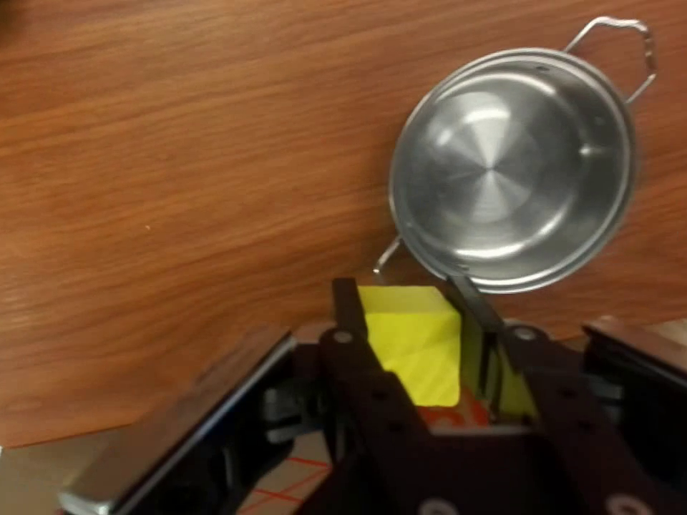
Give the pixel coordinates of a handle. -> (387, 255)
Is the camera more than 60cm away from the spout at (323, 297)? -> Not in frame
